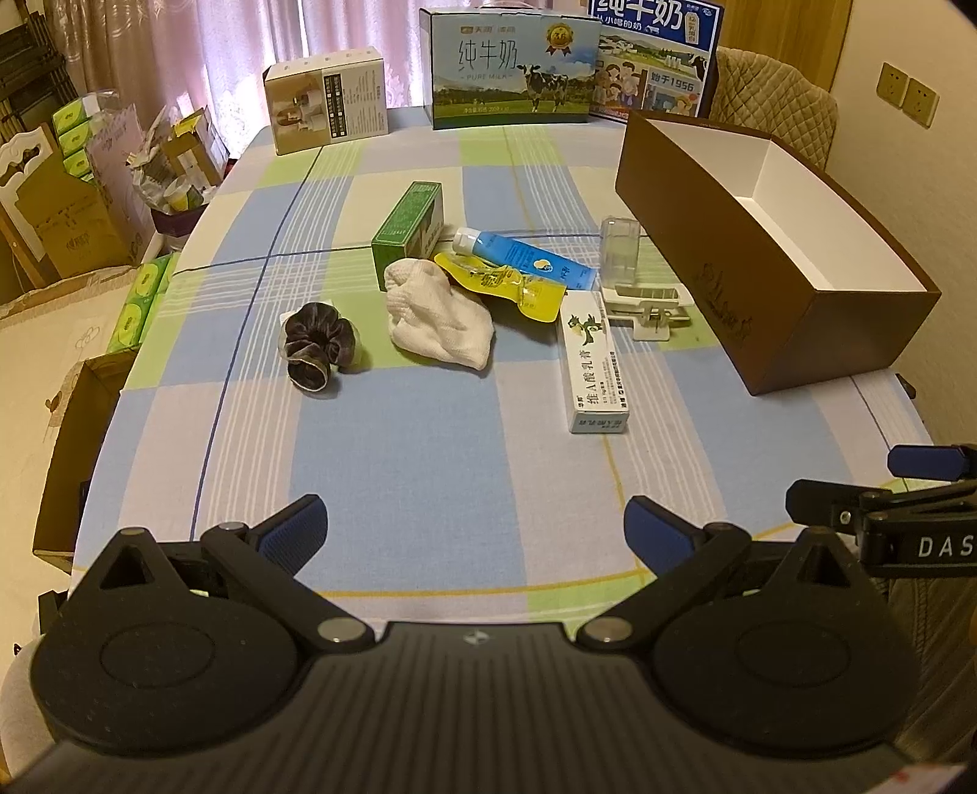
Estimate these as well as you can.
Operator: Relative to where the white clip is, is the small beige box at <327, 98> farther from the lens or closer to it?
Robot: farther
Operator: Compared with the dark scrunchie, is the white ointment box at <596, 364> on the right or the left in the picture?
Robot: right
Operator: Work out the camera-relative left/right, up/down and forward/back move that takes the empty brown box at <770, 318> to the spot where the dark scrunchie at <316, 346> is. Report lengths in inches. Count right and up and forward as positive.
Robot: (-13.1, -0.9, 0.7)
